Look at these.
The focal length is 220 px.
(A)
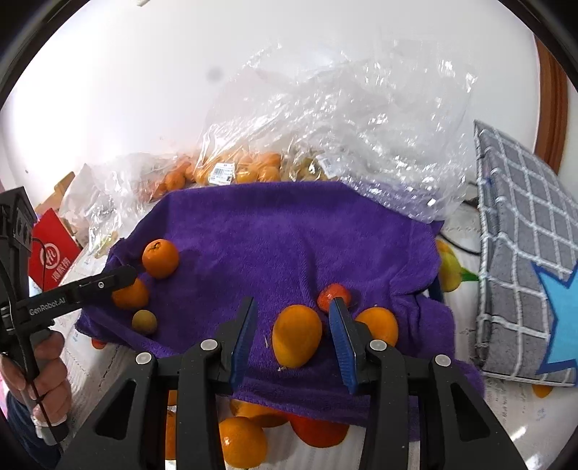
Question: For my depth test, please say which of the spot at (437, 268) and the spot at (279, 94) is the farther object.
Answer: The spot at (279, 94).

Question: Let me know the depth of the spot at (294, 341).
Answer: 12.4 centimeters.

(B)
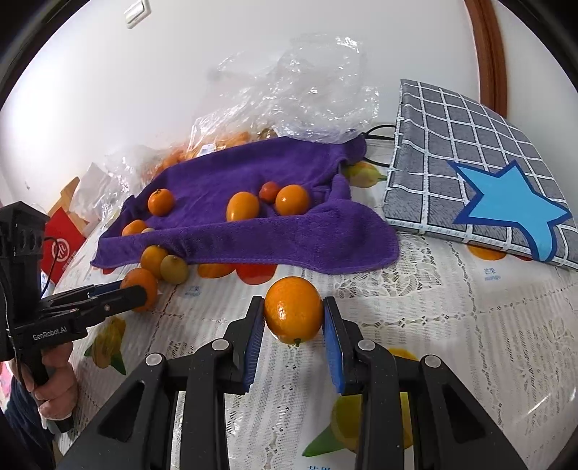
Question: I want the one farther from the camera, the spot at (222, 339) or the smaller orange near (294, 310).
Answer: The smaller orange near (294, 310).

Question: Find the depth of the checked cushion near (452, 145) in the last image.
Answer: 20.5 centimeters.

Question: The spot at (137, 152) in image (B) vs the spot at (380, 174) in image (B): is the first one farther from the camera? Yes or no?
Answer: Yes.

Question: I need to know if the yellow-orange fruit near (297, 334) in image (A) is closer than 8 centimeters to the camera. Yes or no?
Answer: No.

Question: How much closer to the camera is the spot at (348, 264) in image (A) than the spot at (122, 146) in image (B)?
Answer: 34.5 centimeters.

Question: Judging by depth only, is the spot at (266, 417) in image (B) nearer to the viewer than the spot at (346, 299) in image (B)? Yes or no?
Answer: Yes.

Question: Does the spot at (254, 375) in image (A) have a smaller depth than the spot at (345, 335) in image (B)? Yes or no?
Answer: No.

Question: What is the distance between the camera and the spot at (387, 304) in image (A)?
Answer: 15.2 centimeters.

